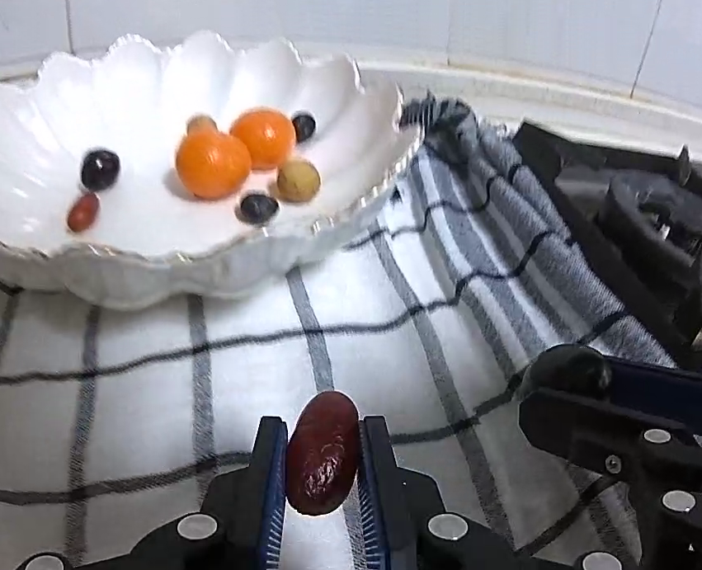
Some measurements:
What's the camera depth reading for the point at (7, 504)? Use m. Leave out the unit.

0.150

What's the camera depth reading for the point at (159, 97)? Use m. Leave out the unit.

0.356

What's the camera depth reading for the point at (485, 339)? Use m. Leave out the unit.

0.244

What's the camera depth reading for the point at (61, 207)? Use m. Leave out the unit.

0.273

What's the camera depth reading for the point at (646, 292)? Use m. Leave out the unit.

0.221

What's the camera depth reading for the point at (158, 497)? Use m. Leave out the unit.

0.169

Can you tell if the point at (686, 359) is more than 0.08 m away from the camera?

yes

